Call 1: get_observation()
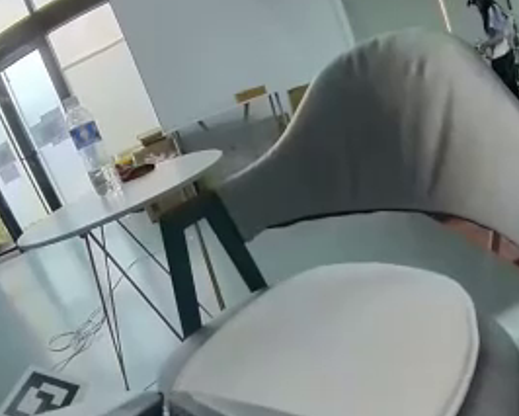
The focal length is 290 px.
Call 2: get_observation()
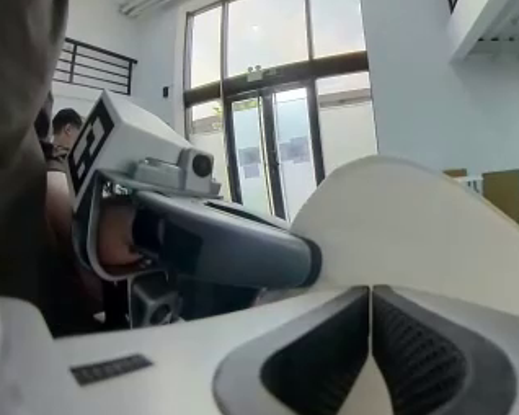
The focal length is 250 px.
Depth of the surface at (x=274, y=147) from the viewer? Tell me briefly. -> Maybe 4.06m.
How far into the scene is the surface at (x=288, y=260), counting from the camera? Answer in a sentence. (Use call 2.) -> It's 0.11m away.
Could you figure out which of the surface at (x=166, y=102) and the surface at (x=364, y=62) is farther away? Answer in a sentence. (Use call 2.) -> It would be the surface at (x=166, y=102).
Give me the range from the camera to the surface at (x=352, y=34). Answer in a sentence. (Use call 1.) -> It's roughly 3.41m from the lens.
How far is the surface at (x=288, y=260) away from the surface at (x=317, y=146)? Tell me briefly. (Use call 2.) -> ~3.81m
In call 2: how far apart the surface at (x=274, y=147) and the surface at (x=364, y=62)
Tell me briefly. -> About 1.99m apart.
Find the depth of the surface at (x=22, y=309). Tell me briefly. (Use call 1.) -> Somewhere near 1.81m.
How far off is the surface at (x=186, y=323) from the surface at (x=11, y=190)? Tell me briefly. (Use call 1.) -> Roughly 4.10m.
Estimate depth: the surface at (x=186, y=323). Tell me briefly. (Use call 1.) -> Roughly 0.46m from the viewpoint.
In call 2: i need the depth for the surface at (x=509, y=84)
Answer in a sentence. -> It's about 1.85m away.
